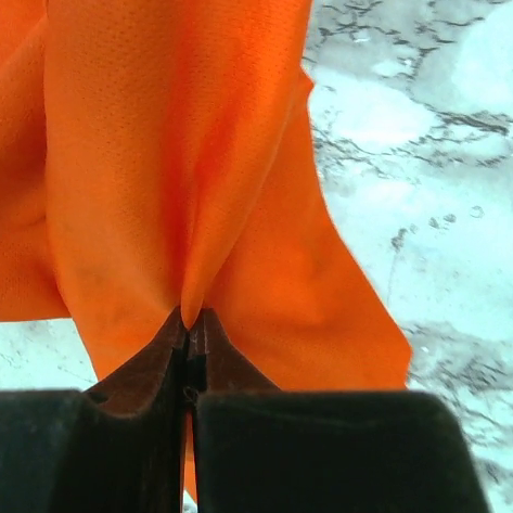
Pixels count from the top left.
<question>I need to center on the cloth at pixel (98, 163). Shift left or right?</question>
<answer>Left.</answer>
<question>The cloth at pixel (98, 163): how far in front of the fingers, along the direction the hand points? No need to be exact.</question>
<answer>2 cm.</answer>
